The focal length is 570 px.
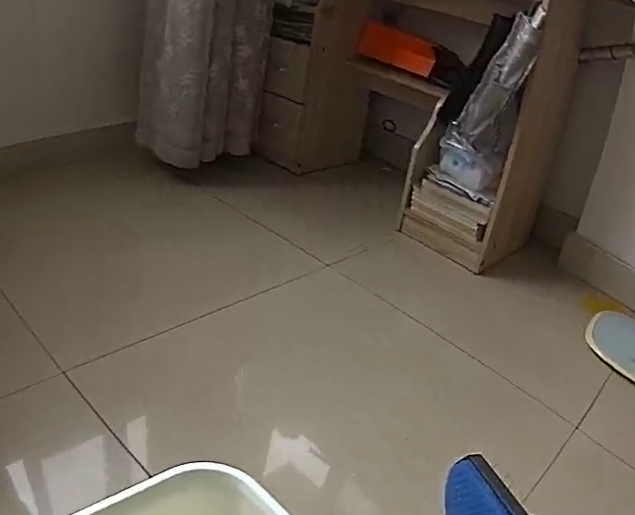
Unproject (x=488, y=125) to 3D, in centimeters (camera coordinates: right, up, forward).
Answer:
(36.2, 27.5, 114.0)

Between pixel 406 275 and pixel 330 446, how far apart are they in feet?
1.76

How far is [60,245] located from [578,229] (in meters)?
1.22

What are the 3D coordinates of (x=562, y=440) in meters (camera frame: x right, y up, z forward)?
(0.415, -0.287, 0.853)

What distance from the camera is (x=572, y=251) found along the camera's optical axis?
1373 mm

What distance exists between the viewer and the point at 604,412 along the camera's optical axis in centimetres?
92.8

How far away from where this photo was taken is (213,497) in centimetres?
37.1

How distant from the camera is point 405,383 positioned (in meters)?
0.91

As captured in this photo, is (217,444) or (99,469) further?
(217,444)

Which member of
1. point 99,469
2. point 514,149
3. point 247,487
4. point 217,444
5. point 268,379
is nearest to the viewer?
point 247,487

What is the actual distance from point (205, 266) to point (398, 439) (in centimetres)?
52.2

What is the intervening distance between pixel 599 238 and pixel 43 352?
1.27 metres

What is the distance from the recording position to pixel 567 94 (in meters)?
1.27

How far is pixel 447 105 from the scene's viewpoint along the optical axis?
4.153 feet

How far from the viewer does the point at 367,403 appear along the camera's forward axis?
2.815ft

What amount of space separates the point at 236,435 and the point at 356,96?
3.862 feet

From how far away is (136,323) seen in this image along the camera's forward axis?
917 mm

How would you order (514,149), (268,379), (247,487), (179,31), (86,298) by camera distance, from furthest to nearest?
(179,31) > (514,149) > (86,298) > (268,379) > (247,487)

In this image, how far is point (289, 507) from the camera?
0.67 metres

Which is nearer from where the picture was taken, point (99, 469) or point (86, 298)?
point (99, 469)

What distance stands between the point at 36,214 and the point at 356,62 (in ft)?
3.10

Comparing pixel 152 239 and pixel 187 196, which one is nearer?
pixel 152 239

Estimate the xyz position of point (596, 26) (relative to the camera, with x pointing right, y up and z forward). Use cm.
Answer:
(69.5, 56.1, 119.6)
